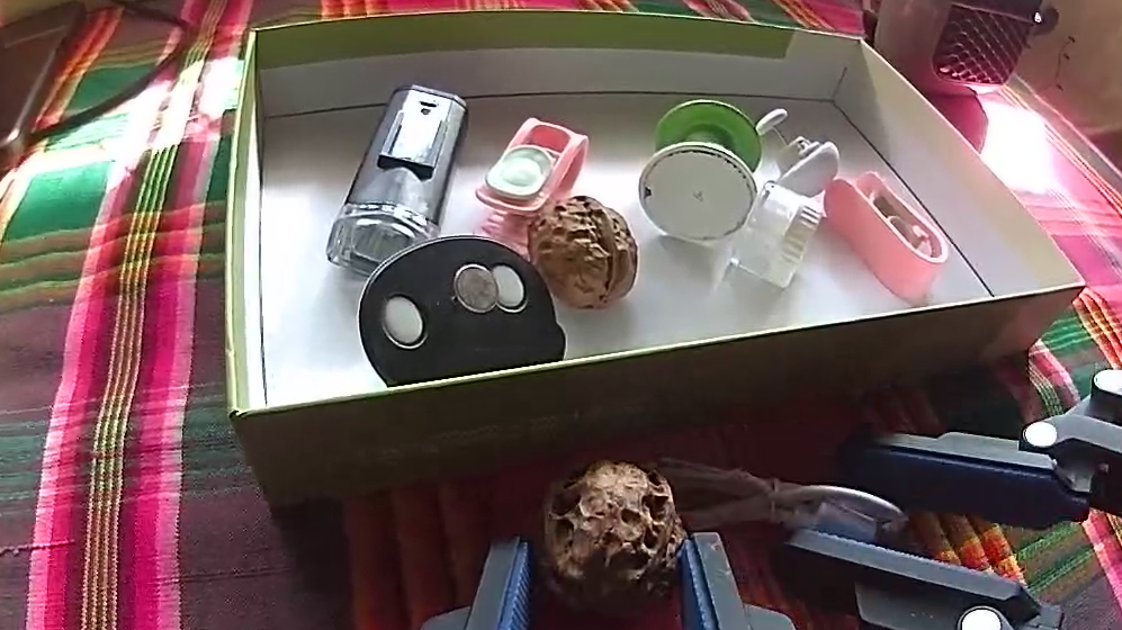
Using pixel coordinates with the origin at the top-left corner, does the walnut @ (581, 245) have a larger x value than the pink clip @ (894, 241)?
Answer:
no
To help a person at the camera spot the walnut, should I tell them it's right or left of the pink clip?
Answer:
left
